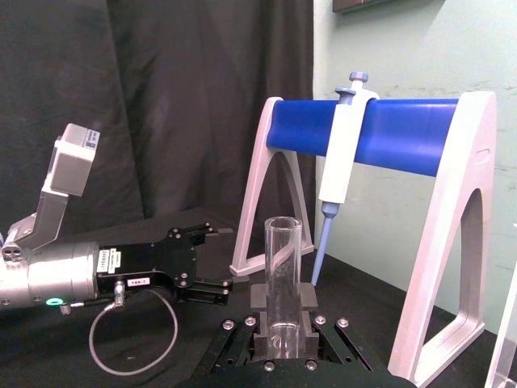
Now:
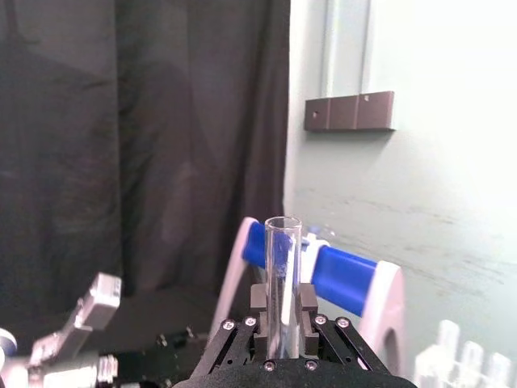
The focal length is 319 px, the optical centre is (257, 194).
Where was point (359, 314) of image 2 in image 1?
[433, 174]
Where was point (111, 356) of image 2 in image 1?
[113, 249]
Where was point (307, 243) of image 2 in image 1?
[353, 93]
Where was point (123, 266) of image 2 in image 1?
[140, 184]
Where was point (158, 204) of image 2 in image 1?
[170, 113]
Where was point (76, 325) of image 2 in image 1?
[44, 189]
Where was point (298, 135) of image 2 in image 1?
[327, 23]
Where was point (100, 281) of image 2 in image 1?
[67, 130]
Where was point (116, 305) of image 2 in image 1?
[91, 158]
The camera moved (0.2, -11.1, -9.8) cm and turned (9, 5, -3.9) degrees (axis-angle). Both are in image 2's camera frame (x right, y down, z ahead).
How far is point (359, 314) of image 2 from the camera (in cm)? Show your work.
In image 1: (433, 174)
Lens distortion: small
Without the rotation = (433, 174) rotated by (-9, -5, 3.9) degrees = (398, 235)
Disparity in y = 235 - 314 = -79 px
Pixels from centre = 235 - 194 = 41 px
Depth = (focal length · move down - pixels from centre · move ahead) / disparity = (319 · (-11.1) - 41 · (-9.8)) / (-79) = (-3540.9 - (-401.8)) / (-79) = -3139.1 / (-79) = 39.7 cm
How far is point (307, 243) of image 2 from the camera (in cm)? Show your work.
In image 1: (353, 93)
Lens distortion: small
Without the rotation = (353, 93) rotated by (-9, -5, 3.9) degrees = (325, 153)
Disparity in y = 153 - 243 = -90 px
Pixels from centre = 153 - 194 = -41 px
Depth = (focal length · move down - pixels from centre · move ahead) / disparity = (319 · (-11.1) - (-41) · (-9.8)) / (-90) = (-3540.9 - 401.8) / (-90) = -3942.7 / (-90) = 43.8 cm
